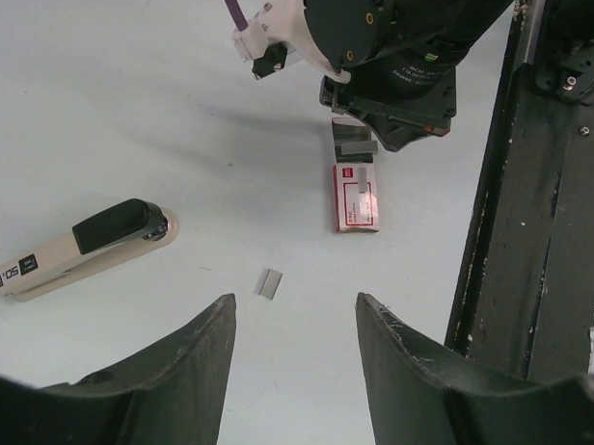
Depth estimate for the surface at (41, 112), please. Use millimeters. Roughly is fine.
about 360 mm
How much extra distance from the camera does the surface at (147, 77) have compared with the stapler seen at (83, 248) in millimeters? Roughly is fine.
about 79 mm
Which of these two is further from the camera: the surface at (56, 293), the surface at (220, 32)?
the surface at (220, 32)
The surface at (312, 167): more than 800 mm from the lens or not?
no
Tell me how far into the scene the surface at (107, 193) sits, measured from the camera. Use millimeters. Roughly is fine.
about 350 mm
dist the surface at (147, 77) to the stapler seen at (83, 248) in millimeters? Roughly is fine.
about 183 mm
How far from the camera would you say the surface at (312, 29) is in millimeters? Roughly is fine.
about 197 mm
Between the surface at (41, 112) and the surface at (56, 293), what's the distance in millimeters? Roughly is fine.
about 174 mm
